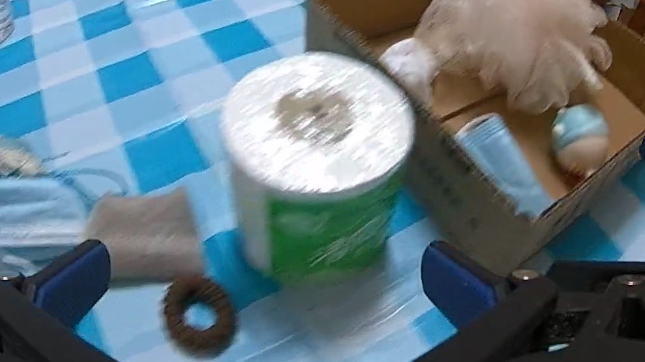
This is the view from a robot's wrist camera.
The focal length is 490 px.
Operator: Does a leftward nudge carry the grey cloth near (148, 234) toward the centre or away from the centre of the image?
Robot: away from the centre
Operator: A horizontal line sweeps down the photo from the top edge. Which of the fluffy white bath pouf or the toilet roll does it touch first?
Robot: the fluffy white bath pouf
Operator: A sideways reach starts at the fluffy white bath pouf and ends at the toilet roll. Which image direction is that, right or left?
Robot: left
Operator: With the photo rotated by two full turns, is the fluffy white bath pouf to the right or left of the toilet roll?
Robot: right
